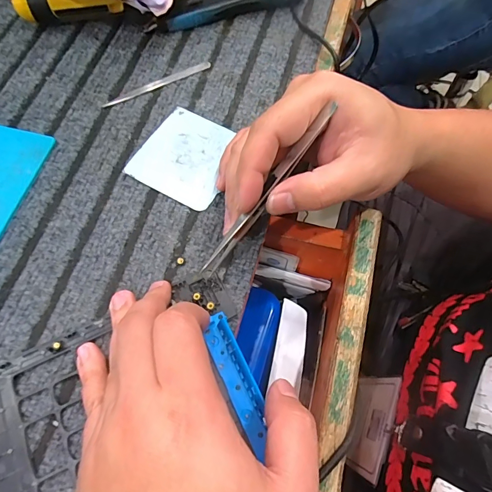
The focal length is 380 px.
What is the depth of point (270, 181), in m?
0.231
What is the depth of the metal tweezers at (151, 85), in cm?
33.7
